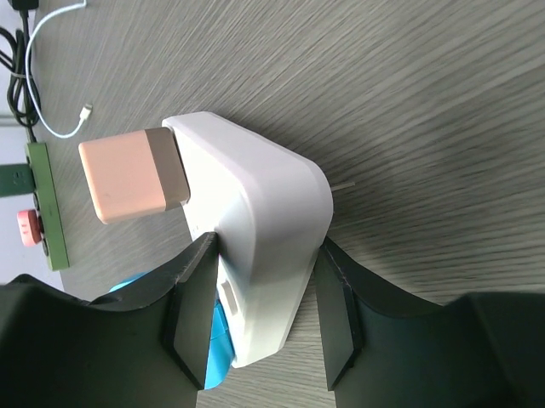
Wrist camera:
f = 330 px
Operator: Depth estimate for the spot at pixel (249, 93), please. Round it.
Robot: 19 centimetres.
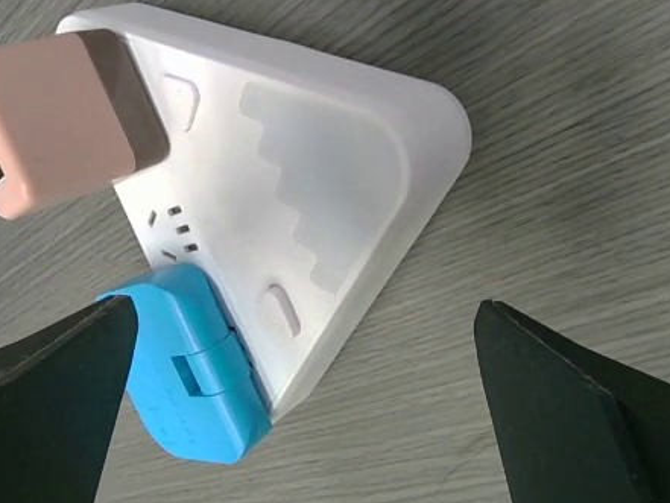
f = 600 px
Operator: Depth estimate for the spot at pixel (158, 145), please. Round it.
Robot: 17 centimetres.
